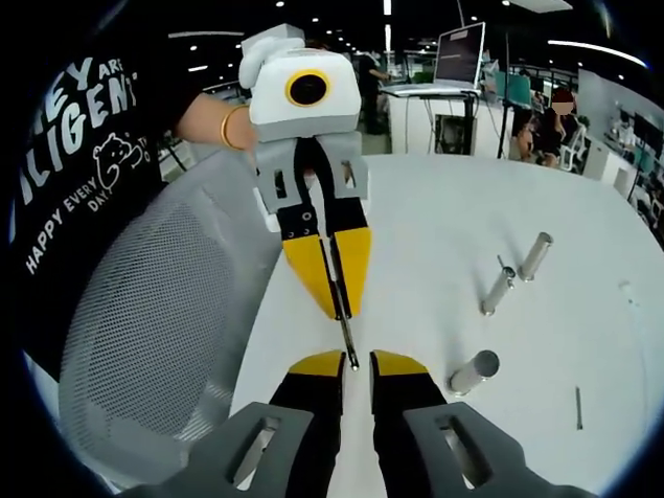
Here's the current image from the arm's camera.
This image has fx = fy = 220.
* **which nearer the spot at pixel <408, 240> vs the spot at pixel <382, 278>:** spot at pixel <382, 278>
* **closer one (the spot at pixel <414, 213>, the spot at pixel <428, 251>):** spot at pixel <428, 251>
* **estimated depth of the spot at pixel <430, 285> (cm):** 23
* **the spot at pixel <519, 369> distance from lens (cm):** 13
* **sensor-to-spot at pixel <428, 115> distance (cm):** 149
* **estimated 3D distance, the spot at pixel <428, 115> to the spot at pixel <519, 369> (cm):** 194
